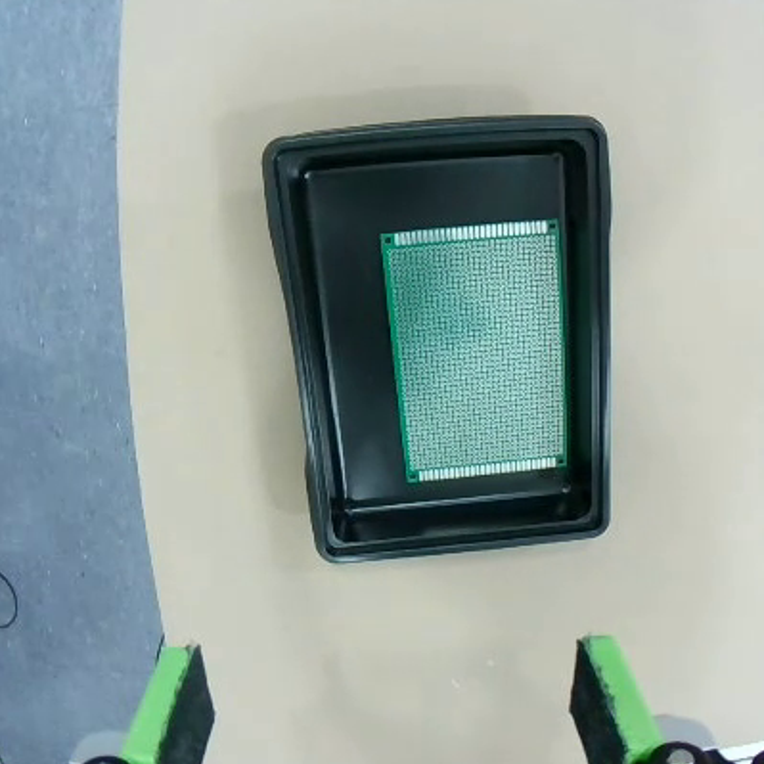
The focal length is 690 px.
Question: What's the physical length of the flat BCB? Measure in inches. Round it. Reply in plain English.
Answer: My estimate is 5 inches.

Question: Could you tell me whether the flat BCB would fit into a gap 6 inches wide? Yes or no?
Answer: Yes

